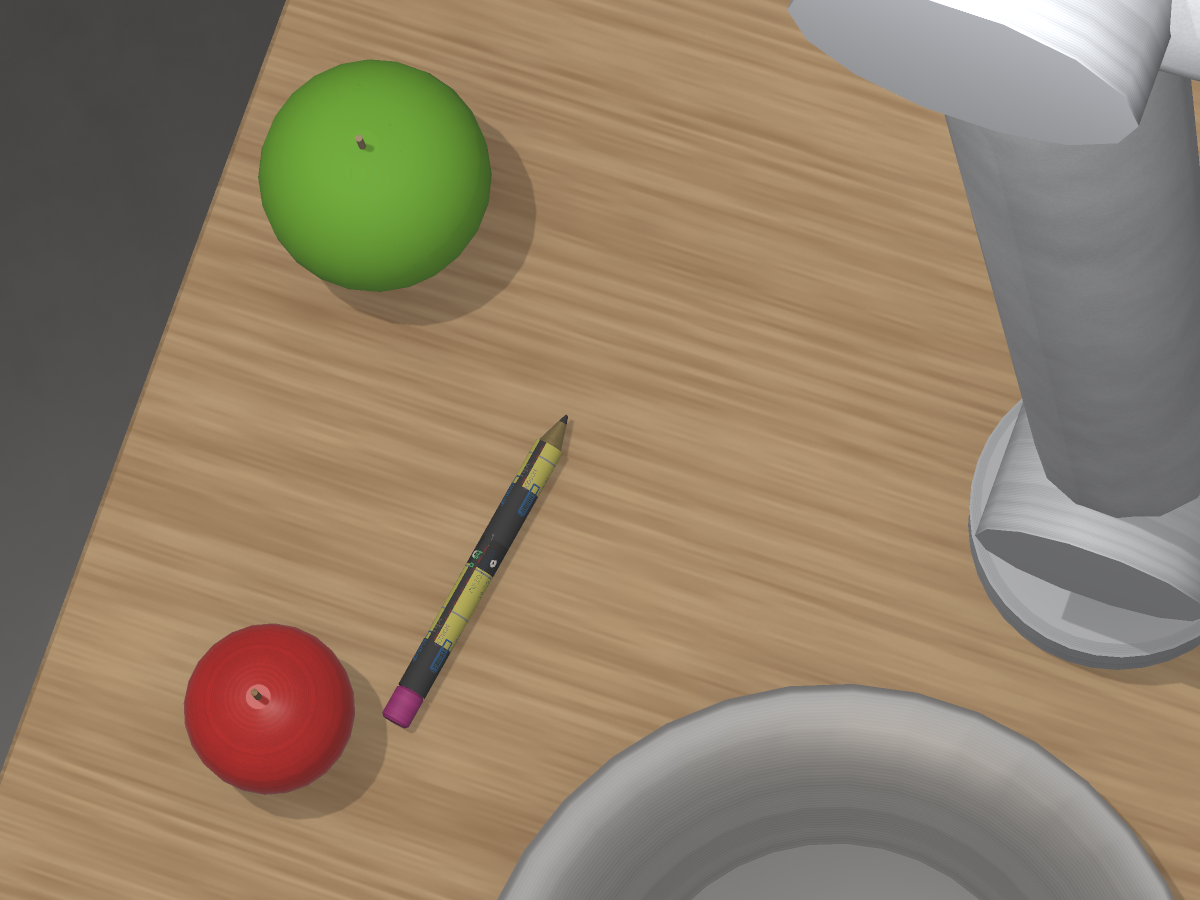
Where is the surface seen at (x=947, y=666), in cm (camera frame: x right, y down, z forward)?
(12.3, 7.7, 153.5)

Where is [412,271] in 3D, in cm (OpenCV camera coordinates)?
(-6.6, -6.3, 153.1)

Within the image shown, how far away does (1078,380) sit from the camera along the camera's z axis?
1.22 m

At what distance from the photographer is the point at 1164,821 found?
1.52 metres

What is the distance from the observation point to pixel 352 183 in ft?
4.95

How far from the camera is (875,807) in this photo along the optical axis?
151.8cm

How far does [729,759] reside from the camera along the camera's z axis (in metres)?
1.52

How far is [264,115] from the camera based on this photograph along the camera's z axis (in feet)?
5.23

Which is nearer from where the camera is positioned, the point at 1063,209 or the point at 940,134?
the point at 1063,209

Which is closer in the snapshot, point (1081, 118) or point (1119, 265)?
point (1081, 118)

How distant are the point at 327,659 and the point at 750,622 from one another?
0.501ft

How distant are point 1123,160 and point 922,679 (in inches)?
20.47

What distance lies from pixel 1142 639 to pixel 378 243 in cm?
29.9

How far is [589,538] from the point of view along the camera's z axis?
1553 mm

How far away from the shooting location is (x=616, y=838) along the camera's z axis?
1.52 metres

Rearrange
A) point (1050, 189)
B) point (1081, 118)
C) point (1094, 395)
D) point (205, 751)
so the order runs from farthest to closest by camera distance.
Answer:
point (205, 751) > point (1094, 395) > point (1050, 189) > point (1081, 118)

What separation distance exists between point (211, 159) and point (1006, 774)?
1135 millimetres
